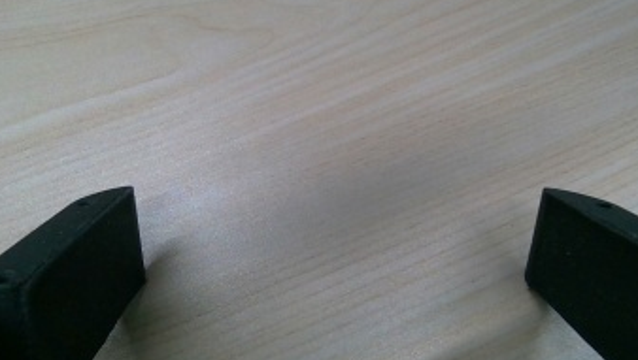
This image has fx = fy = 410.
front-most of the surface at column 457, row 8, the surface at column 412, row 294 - the surface at column 412, row 294
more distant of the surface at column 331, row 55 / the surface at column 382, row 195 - the surface at column 331, row 55
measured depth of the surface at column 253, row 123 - 14.4 cm
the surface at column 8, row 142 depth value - 13.3 cm
